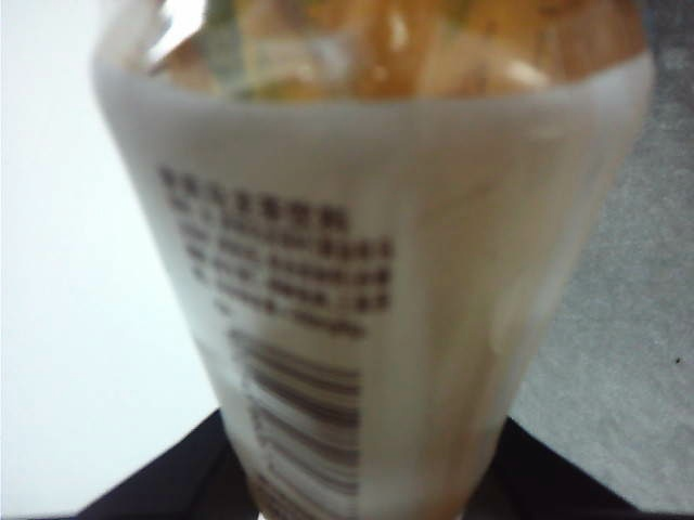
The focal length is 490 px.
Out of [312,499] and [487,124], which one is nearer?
[312,499]

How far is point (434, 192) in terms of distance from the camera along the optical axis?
182mm

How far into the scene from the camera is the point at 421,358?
10.3cm

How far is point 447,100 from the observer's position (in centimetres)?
21.8

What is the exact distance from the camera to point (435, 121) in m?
0.210

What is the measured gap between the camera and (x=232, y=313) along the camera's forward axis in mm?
118

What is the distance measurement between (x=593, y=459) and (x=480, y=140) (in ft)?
0.881

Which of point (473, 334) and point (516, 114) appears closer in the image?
point (473, 334)

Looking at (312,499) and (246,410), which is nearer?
(312,499)

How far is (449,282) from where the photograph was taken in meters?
0.162

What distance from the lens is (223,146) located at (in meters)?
0.156

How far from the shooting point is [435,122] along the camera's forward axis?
209mm

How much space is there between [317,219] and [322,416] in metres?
0.054

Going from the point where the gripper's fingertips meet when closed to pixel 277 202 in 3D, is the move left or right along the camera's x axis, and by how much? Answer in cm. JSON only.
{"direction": "left", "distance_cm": 1.9}

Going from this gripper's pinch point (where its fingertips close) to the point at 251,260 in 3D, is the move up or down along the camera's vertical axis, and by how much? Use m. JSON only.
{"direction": "up", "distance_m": 0.030}

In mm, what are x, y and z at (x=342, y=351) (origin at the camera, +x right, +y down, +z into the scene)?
(-3, 18, 99)

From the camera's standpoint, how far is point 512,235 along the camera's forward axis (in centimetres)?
25.3

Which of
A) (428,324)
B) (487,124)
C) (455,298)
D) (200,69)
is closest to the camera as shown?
(428,324)

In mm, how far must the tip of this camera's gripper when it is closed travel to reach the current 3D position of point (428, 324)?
23

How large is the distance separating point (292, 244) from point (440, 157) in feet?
0.367

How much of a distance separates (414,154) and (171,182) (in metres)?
0.084

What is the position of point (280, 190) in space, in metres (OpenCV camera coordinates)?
(-0.019, -0.018, 0.124)

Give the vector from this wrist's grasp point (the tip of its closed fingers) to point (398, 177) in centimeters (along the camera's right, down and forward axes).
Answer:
(1.2, -5.5, 2.4)

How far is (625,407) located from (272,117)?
0.925ft

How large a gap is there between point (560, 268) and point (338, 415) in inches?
9.41

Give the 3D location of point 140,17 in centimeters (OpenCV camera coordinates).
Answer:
(-10.5, -11.9, 24.3)

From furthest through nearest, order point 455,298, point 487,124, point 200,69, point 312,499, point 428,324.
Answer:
point 487,124
point 200,69
point 455,298
point 428,324
point 312,499
